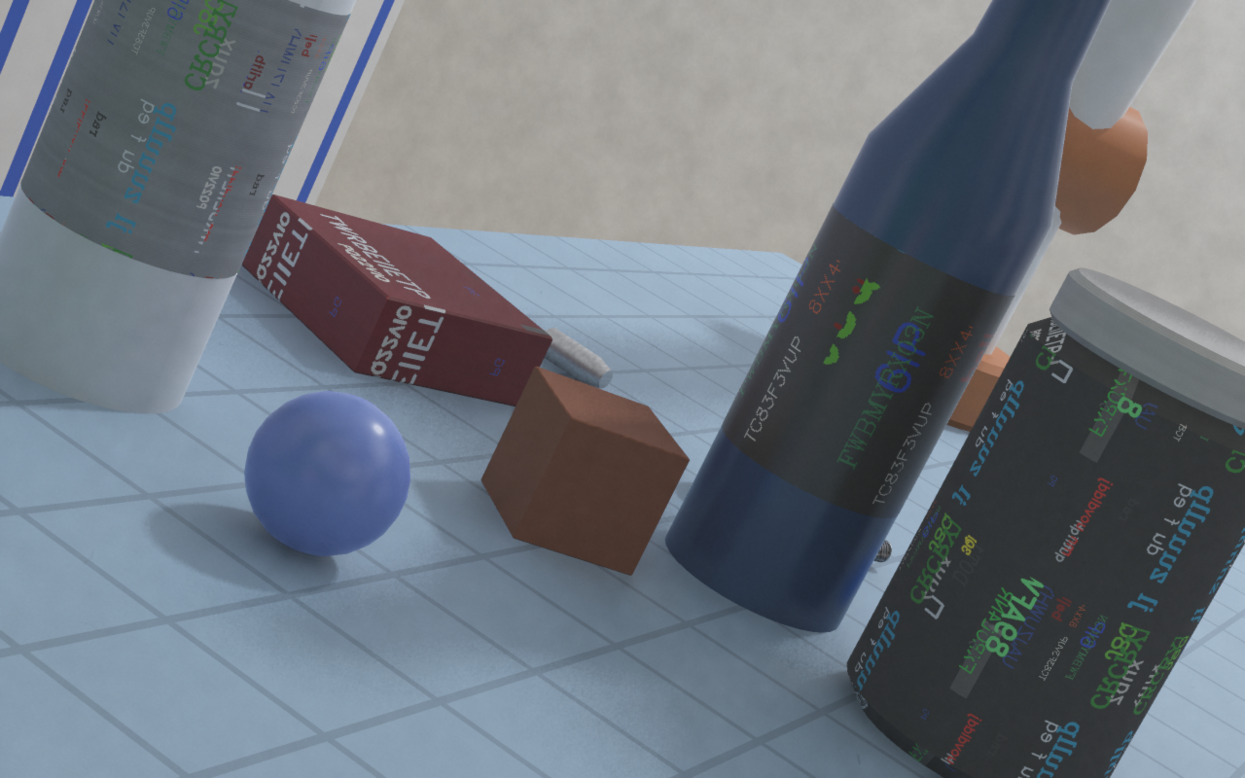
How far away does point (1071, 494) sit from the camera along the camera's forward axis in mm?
562

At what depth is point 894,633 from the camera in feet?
1.949

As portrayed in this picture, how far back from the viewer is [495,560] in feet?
1.918

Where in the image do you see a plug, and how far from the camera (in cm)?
[578,360], 79.5 cm

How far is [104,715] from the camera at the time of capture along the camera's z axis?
1.348ft

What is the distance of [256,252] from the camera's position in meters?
0.733

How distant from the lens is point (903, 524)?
82.1 cm

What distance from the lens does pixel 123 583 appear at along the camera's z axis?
46.7 cm

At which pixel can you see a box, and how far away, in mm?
(394,302), 679 mm

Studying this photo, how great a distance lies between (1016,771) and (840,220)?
16.5cm

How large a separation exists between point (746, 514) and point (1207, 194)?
231.3cm

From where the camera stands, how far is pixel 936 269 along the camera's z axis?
61.6 cm

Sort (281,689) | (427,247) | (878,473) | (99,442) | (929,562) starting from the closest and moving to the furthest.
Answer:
(281,689) → (99,442) → (929,562) → (878,473) → (427,247)

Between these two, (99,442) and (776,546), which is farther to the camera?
(776,546)

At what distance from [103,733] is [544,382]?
0.785ft

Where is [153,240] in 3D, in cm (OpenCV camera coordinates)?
(-11.7, -3.7, 54.5)

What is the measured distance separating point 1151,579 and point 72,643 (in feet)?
0.917

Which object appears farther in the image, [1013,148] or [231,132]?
[1013,148]

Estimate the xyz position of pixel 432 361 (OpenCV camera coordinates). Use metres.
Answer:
(-0.061, -0.009, 0.699)
